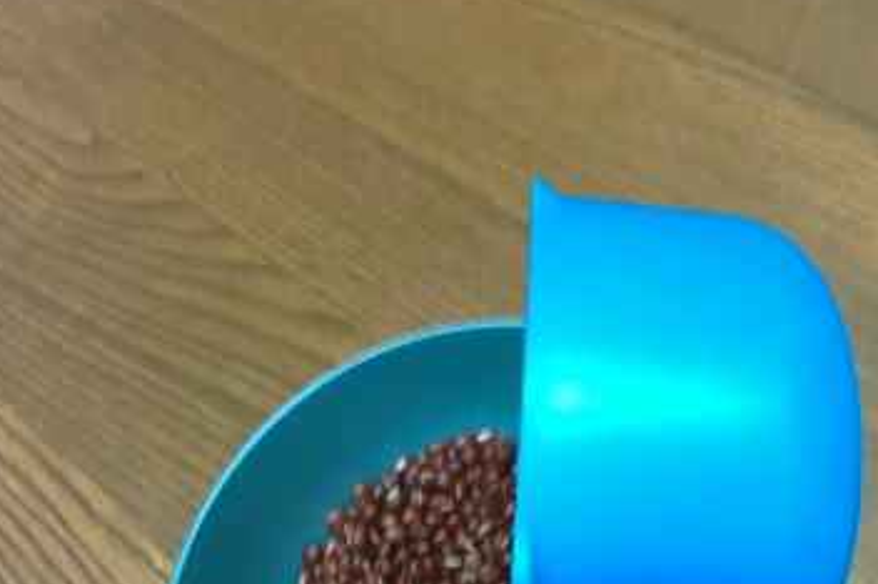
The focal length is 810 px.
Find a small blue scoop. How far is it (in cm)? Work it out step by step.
Pixel: (687, 410)
Edge pixels: (521, 441), (860, 457)
Span in the image = sqrt((860 - 521)^2 + (457 - 441)^2) = 339 px
Real span: about 4.3 cm
Depth = focal length * real span / span in the image = 810 * 4.3 / 339 = 10.3 cm
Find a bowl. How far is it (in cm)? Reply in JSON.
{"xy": [427, 388], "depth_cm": 24.5}
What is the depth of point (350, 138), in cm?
40.9
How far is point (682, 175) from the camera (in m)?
0.40
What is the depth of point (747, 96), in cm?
42.4
